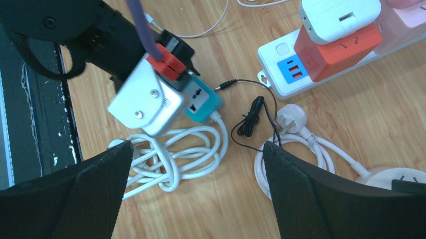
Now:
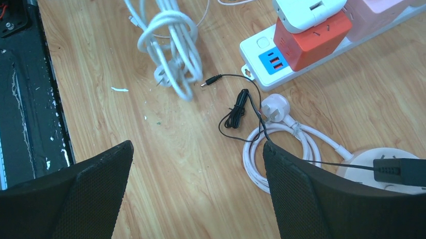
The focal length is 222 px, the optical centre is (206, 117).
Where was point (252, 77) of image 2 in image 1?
[268, 84]
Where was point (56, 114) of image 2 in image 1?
[65, 110]
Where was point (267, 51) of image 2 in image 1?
[286, 59]
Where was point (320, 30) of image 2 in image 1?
[347, 42]
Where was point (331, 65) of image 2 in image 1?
[352, 76]
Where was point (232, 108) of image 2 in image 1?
[246, 115]
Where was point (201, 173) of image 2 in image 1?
[210, 180]
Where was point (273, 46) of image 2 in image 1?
[293, 53]
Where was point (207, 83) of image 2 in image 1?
[221, 87]
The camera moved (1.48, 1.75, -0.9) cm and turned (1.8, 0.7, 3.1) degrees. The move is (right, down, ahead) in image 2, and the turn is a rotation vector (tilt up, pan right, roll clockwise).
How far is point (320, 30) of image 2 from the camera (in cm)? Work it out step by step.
Match in image 1: (347, 42)
Lens distortion: small
With the camera's turn undone = (347, 42) rotated by (-1.8, -0.7, -3.1) degrees = (338, 43)
Shift in x = 338 - 320 = 18 px
Pixels from centre = 338 - 206 = 132 px
Depth = (focal length × move right - pixels from centre × move ahead) / shift = (222 × 1.48 - 132 × (-0.9)) / 18 = (328.56 - (-118.8)) / 18 = 447.36 / 18 = 24.9 cm
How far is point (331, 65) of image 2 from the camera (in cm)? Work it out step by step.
Match in image 1: (352, 76)
Lens distortion: small
With the camera's turn undone = (352, 76) rotated by (-1.8, -0.7, -3.1) degrees = (345, 76)
Shift in x = 345 - 331 = 14 px
Pixels from centre = 345 - 206 = 139 px
Depth = (focal length × move right - pixels from centre × move ahead) / shift = (222 × 1.48 - 139 × (-0.9)) / 14 = (328.56 - (-125.1)) / 14 = 453.66 / 14 = 32.4 cm
